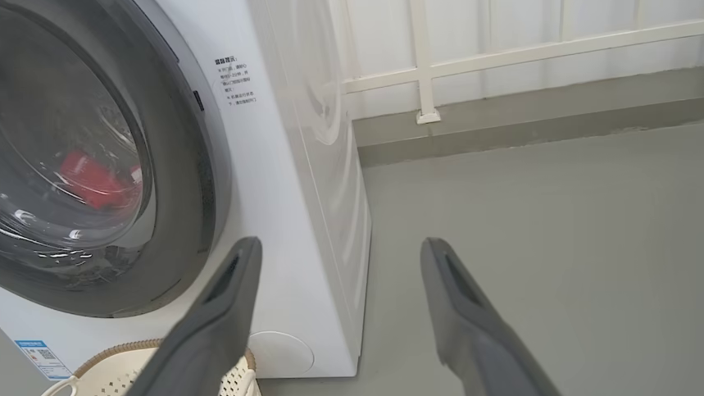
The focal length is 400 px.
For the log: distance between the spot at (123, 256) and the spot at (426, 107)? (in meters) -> The spot at (426, 107) lies at a distance from the spot at (123, 256) of about 1.012 meters.
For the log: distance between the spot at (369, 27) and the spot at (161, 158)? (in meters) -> The spot at (161, 158) lies at a distance from the spot at (369, 27) of about 0.971 meters.
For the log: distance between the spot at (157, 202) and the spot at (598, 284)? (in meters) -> The spot at (598, 284) lies at a distance from the spot at (157, 202) of about 0.679 meters.
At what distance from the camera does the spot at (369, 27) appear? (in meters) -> The depth of the spot at (369, 27) is 1.195 meters.
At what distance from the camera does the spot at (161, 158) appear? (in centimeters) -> The z-distance from the camera to the spot at (161, 158) is 36.9 centimeters.
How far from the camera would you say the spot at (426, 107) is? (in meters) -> The distance from the camera to the spot at (426, 107) is 1.269 meters.
